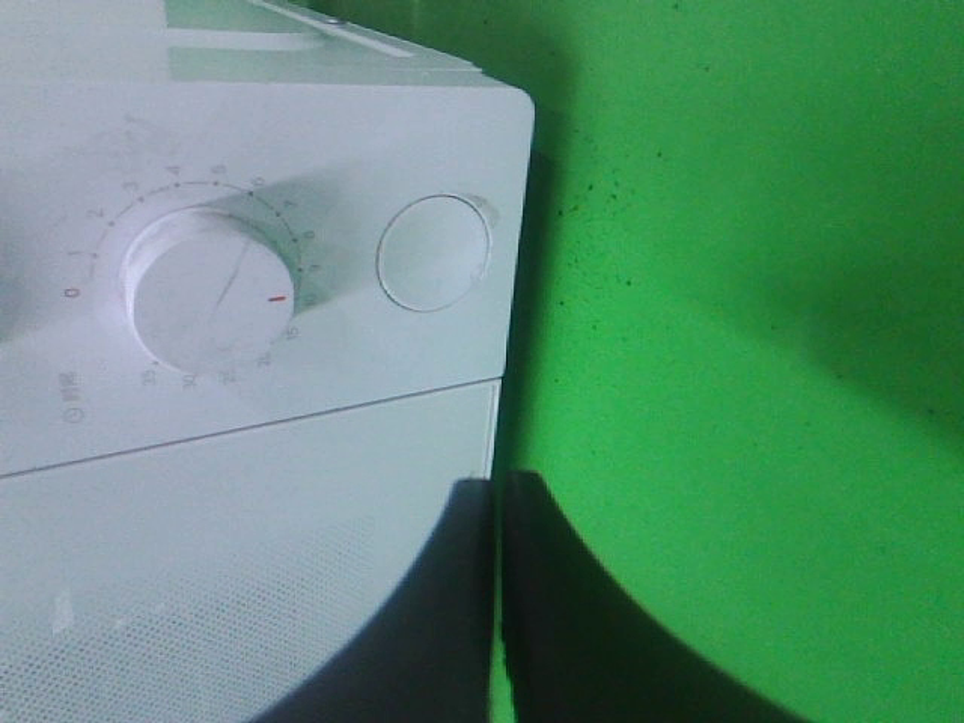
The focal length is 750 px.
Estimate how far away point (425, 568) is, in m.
0.087
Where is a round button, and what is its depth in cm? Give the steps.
Pixel: (433, 253)
Edge pixels: (390, 296), (476, 210)
Size in pixels = √((476 − 390)² + (296 − 210)²) = 122 px
Actual size ≈ 3.5 cm
Depth = focal length × actual size ÷ size in pixels = 750 × 3.5 ÷ 122 = 21.5 cm
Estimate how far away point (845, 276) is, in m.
0.147
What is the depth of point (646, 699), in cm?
6.4
